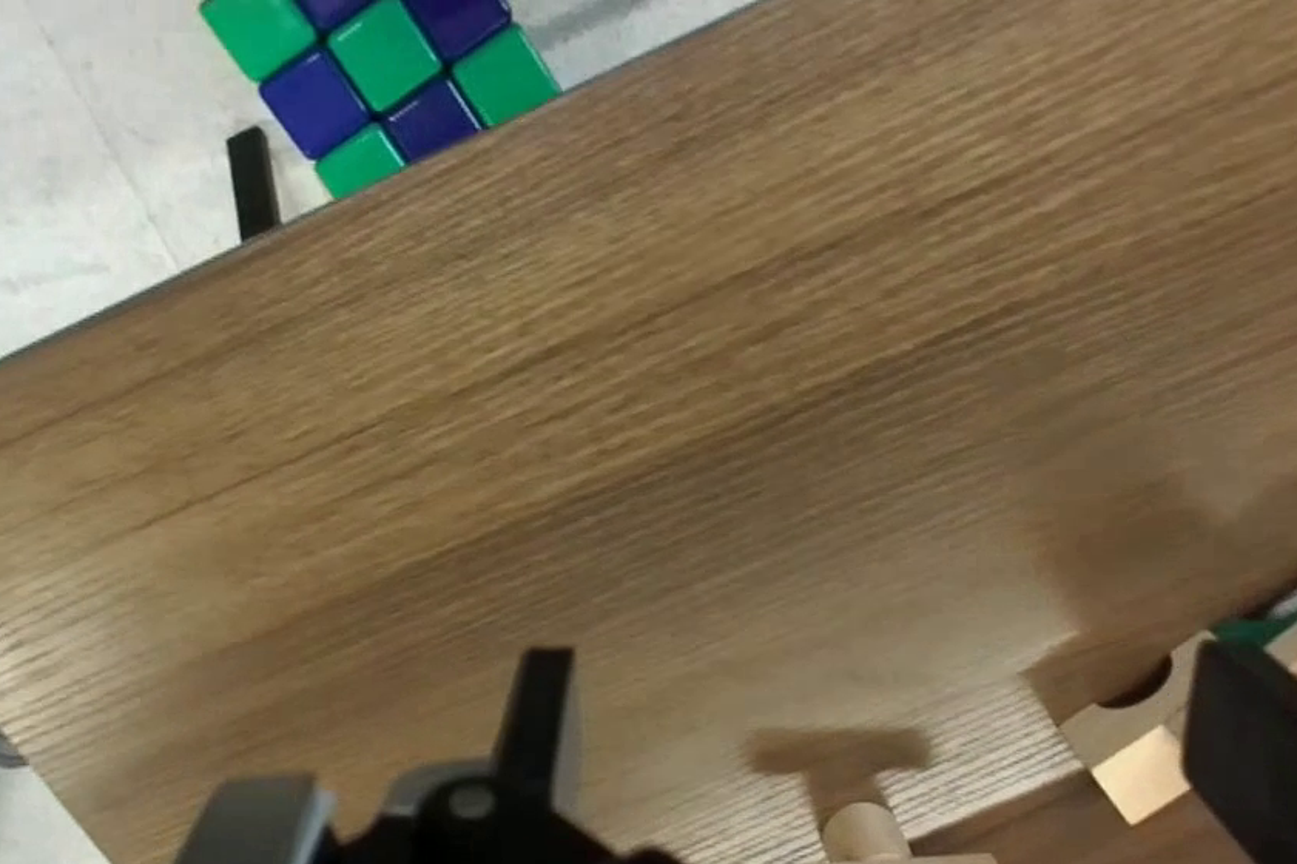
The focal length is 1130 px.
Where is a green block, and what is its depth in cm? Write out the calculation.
Position in the image: (506, 82)
Edges: (468, 102), (540, 57)
Span in the image = √((540 − 468)² + (102 − 57)²) = 85 px
Physical span ≈ 6.0 cm
Depth = focal length × physical span / span in the image = 1130 × 6.0 / 85 = 79.8 cm
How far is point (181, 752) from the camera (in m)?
0.373
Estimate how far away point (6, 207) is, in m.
0.944
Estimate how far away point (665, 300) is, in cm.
33.6
